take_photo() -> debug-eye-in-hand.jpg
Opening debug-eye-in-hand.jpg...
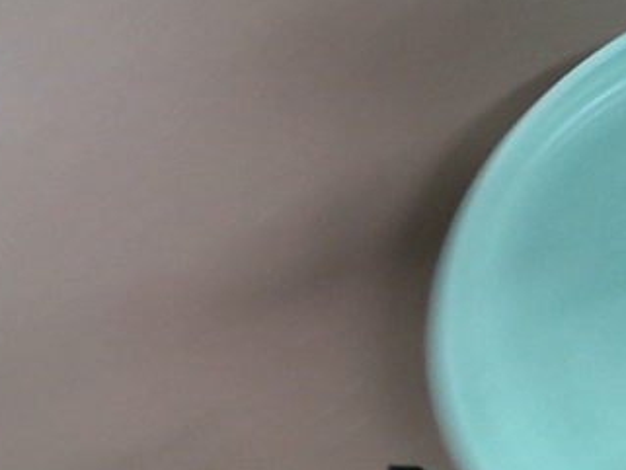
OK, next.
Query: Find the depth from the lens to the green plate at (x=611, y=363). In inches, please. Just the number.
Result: 10.6
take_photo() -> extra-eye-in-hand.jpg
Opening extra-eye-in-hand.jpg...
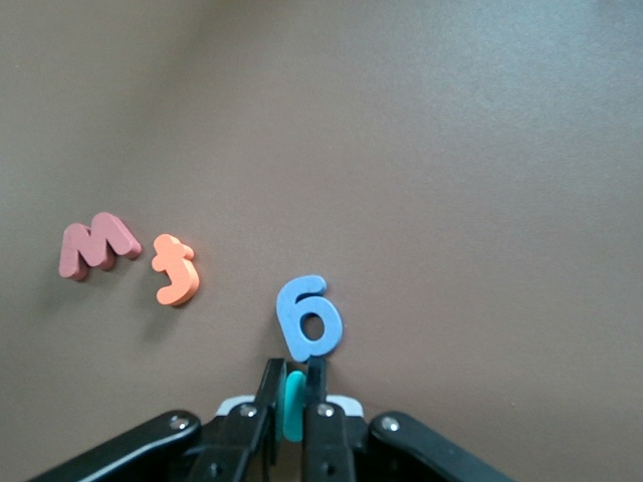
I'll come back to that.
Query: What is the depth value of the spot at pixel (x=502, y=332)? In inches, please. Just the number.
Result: 6.2
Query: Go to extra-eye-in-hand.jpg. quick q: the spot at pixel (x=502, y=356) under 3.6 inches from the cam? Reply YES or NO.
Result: NO
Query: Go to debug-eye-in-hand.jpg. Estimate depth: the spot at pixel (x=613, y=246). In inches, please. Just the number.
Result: 10.1
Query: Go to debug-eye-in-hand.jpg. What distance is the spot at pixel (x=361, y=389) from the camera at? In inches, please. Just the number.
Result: 10.7
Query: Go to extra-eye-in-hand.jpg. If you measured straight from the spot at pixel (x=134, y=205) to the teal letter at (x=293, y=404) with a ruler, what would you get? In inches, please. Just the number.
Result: 4.7
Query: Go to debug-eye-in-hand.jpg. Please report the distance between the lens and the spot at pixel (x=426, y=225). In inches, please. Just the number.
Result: 10.1
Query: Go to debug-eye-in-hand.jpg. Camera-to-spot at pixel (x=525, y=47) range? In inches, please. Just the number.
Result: 9.6
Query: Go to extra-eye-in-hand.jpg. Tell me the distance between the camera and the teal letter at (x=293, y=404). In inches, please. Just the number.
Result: 5.9
